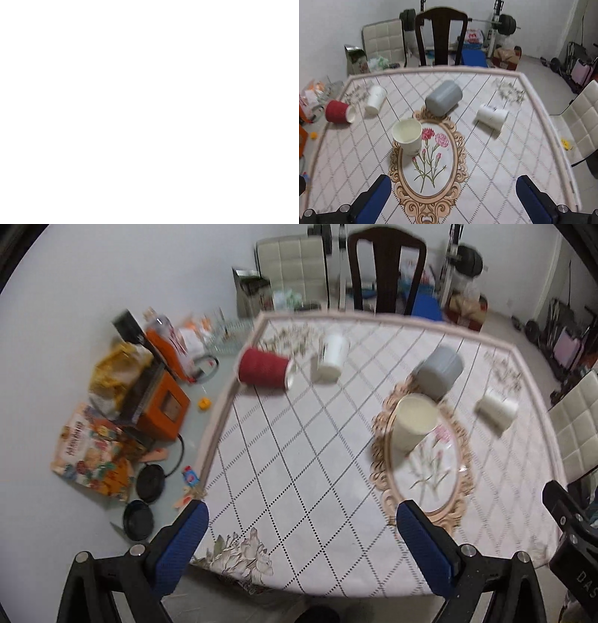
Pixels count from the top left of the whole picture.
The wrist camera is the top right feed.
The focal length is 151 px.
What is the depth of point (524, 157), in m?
0.424
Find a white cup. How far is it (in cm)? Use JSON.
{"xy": [375, 100], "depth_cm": 45.5}
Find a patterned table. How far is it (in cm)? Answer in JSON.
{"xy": [503, 163], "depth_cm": 41.1}
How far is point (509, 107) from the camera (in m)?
0.541
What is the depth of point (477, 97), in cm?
55.8
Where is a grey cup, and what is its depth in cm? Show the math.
Location: (444, 97)
Edge pixels: (429, 112), (458, 85)
Apparent span = sqrt((458 - 429)^2 + (112 - 85)^2) = 40 px
True span ≈ 12.7 cm
Distance = focal length * true span / apparent span = 151 * 12.7 / 40 = 47.9 cm
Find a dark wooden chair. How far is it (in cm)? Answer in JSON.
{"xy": [440, 38], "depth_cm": 104.8}
